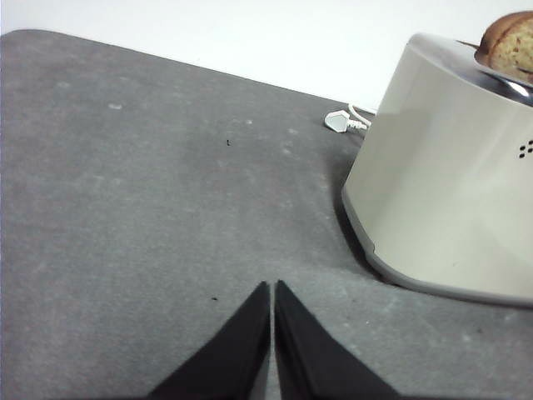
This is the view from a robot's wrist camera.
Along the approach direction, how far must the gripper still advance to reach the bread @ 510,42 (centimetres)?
22.6

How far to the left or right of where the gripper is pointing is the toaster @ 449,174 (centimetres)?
right 12.1

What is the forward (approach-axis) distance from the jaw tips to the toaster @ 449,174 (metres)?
0.147

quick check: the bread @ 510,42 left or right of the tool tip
right

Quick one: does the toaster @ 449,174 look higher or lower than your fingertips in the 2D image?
higher

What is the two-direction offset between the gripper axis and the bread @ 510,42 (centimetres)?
right 19.0, up 8.3

